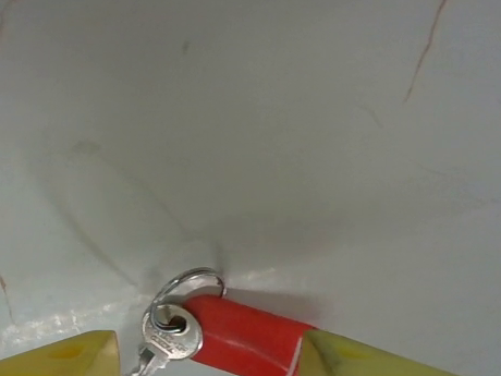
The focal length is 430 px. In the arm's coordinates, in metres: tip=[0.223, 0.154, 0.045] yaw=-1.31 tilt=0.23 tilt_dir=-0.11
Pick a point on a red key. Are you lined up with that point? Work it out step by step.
Red key: at (245, 342)
Spot straight below the gripper: (201, 292)
Gap right in the picture ≈ 0.012 m
Gap up in the picture ≈ -0.013 m
Picture right, in the arm's axes = (cos(yaw), sin(yaw)) = (cos(-1.31), sin(-1.31)) = (0.258, -0.966)
Picture up, in the arm's axes = (-sin(yaw), cos(yaw)) = (0.966, 0.258)
Move = gap right × picture right + gap up × picture up = 0.012 × (0.258, -0.966) + (-0.013) × (0.966, 0.258) = (-0.009, -0.015) m
New position = tip + move = (0.223, 0.154) + (-0.009, -0.015) = (0.214, 0.139) m
Length of the move = √((-0.009)² + (-0.015)²) = 0.017 m
Lined up (within 0.02 m)? 0.017 < 0.02, so yes
